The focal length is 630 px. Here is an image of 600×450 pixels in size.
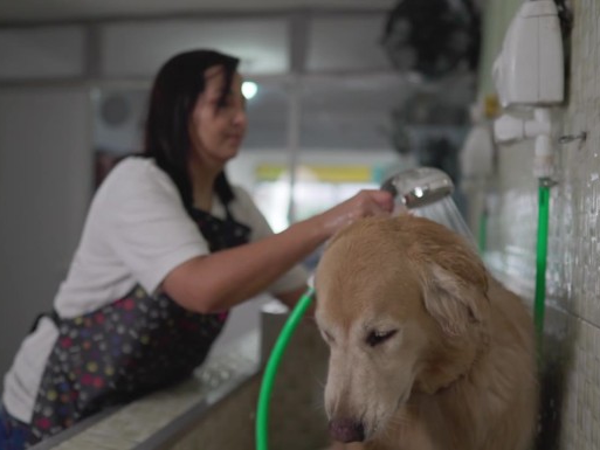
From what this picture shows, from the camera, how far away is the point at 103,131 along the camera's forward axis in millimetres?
3553

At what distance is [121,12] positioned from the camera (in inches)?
127

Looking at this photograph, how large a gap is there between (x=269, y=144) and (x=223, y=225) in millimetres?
4493

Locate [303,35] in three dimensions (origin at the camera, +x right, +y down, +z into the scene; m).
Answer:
(0.02, -0.95, 3.14)

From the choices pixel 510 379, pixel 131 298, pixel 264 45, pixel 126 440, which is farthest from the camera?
pixel 264 45

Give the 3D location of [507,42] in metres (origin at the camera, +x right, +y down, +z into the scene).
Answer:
(0.28, -0.25, 0.85)

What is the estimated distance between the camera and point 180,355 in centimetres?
116

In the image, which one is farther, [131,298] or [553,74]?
[131,298]

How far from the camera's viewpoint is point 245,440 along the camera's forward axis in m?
1.15

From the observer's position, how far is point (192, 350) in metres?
1.17

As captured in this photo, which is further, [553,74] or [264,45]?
[264,45]

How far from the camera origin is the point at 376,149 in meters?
4.61

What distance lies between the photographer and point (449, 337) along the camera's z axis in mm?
671

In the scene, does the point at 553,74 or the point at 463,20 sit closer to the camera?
the point at 553,74

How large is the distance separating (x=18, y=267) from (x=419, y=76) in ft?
7.76

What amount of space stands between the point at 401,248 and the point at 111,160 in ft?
9.98

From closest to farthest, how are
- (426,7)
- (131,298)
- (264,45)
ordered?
(131,298), (426,7), (264,45)

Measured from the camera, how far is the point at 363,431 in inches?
24.7

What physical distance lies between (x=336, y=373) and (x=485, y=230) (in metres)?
1.35

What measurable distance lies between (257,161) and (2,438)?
16.1ft

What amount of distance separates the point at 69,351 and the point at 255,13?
247 centimetres

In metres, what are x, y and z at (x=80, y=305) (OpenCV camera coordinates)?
(-0.39, 0.14, 1.12)

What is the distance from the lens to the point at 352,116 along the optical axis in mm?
4465
